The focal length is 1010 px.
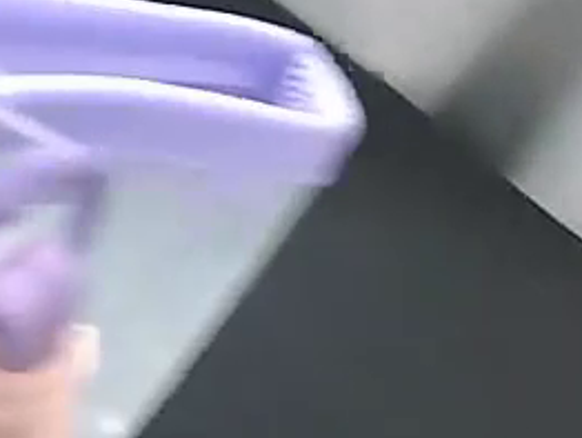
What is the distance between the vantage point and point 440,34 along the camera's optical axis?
57.2 cm

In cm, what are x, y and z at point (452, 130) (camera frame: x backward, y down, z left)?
(-60.7, -5.0, -9.1)

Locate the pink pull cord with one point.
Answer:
[5, 407]

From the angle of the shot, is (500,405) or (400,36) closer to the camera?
(500,405)

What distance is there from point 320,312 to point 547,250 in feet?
0.402

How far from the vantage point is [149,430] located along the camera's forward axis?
40.6 centimetres

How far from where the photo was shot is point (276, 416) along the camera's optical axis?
0.421 m

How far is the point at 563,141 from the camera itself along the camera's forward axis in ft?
1.938

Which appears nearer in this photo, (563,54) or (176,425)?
(176,425)

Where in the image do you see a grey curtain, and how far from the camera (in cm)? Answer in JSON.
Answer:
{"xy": [527, 5], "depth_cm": 55.4}

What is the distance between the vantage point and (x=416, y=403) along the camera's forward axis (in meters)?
0.442

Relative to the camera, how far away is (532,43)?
0.568m

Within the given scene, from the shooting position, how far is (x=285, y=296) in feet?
1.506

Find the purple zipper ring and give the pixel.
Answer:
(18, 261)

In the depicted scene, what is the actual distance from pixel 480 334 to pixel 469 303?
1.6 centimetres

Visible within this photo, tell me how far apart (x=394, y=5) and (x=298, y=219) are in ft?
0.486

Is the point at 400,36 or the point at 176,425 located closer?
the point at 176,425

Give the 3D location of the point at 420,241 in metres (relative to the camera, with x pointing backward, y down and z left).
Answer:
(-0.495, 0.011, -0.061)

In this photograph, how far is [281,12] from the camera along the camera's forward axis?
580mm

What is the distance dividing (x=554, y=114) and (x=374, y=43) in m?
0.105
